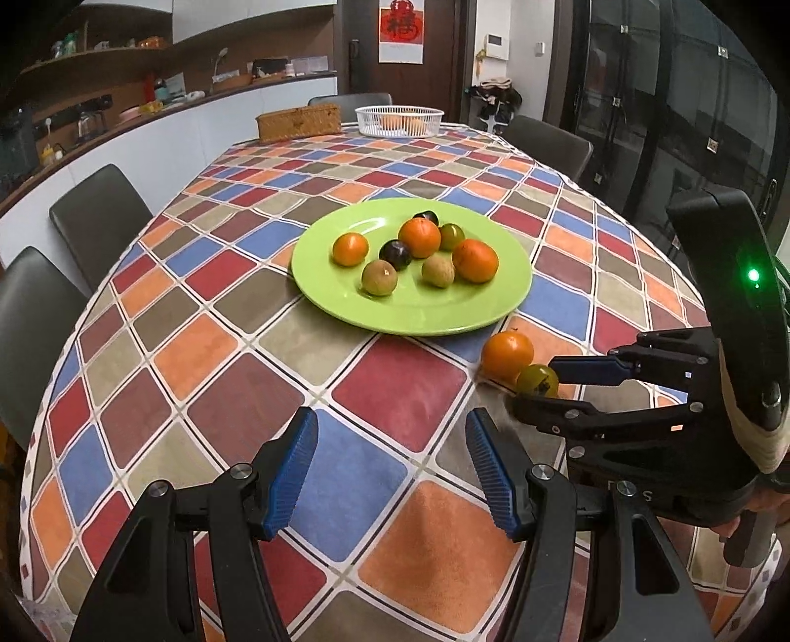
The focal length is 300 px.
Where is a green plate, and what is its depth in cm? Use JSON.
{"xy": [418, 308], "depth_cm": 22.5}
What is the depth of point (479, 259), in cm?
23.7
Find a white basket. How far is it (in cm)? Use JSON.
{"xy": [385, 121], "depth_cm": 66.3}
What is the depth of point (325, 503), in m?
0.143
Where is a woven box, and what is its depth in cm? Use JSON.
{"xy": [319, 119], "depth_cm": 71.6}
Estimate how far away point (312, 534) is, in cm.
13.0
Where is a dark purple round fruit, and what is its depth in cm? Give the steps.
Location: (393, 250)
Edges: (383, 245), (409, 263)
Apparent size = √((409 - 383)² + (263 - 245)²) = 32 px
True size ≈ 2.8 cm
Distance = focal length · true size / apparent size = 300 · 2.8 / 32 = 26.2 cm
